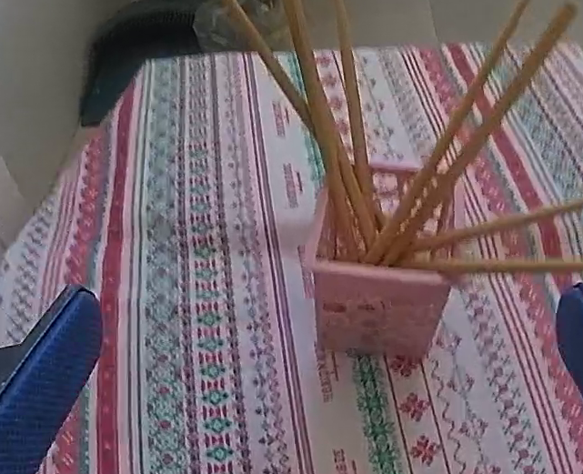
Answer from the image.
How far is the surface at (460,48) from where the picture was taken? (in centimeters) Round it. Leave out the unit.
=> 50
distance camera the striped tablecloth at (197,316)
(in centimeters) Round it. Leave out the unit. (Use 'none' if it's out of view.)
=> 37
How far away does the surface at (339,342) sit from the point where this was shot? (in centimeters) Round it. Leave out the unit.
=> 34
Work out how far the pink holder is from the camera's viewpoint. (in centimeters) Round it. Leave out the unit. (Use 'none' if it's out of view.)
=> 29
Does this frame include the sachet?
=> no
